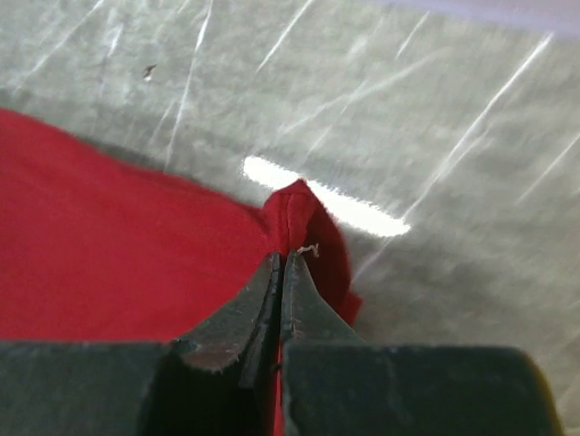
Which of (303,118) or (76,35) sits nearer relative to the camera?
(303,118)

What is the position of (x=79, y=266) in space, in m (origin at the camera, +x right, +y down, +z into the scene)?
(-0.177, 0.041, 0.381)

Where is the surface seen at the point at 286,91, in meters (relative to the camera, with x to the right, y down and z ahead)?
(-0.002, -0.085, 0.302)

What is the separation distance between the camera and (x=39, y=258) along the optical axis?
0.403 meters

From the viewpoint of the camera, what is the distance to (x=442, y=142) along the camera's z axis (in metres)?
0.248

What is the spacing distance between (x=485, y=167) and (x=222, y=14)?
225mm

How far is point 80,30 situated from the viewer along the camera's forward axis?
420mm

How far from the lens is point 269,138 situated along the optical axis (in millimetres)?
304

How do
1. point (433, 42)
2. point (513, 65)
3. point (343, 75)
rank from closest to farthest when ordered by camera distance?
point (513, 65)
point (433, 42)
point (343, 75)

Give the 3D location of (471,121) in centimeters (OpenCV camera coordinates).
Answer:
(10.0, -5.3, 24.2)

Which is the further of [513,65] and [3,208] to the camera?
[3,208]

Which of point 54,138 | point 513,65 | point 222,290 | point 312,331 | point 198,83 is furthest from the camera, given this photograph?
point 54,138

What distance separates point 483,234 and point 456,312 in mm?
43

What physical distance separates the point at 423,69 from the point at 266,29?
121 millimetres

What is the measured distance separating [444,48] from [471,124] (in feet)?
0.161

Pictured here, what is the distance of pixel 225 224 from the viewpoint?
11.95 inches

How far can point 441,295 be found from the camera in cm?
24.0

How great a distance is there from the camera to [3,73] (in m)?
0.477

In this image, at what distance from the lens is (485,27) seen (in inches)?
9.57

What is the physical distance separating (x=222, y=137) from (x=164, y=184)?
0.195 ft

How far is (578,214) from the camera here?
213 millimetres

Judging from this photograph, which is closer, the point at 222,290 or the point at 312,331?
the point at 312,331

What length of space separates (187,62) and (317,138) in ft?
0.447
